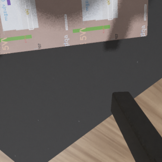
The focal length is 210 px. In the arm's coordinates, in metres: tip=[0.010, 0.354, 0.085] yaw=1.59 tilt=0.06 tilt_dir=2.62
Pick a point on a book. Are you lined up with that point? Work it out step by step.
Book: at (33, 8)
Going straight down, the gripper lands at: (47, 76)
Offset right in the image ~ -0.009 m
Offset up in the image ~ 0.062 m
Image right, in the arm's axes = (cos(yaw), sin(yaw)) = (cos(1.59), sin(1.59)) = (-0.019, 1.000)
Image up, in the arm's axes = (-sin(yaw), cos(yaw)) = (-1.000, -0.019)
Move = offset right * image right + offset up * image up = -0.009 * (-0.019, 1.000) + 0.062 * (-1.000, -0.019) = (-0.062, -0.010) m
New position = tip + move = (0.010, 0.354) + (-0.062, -0.010) = (-0.052, 0.344) m
Distance to move = sqrt((-0.062)**2 + (-0.010)**2) = 0.063 m
Lined up (within 0.02 m)? 0.063 >= 0.02, so no
